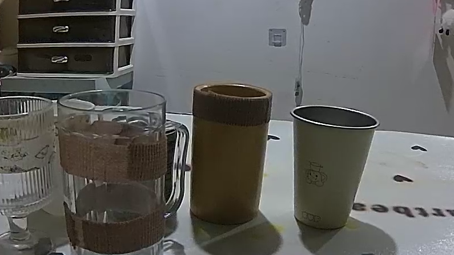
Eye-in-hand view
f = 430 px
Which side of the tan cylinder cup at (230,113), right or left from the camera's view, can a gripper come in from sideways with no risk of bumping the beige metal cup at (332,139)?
left
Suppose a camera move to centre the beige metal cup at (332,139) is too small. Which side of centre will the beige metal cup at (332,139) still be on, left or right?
right
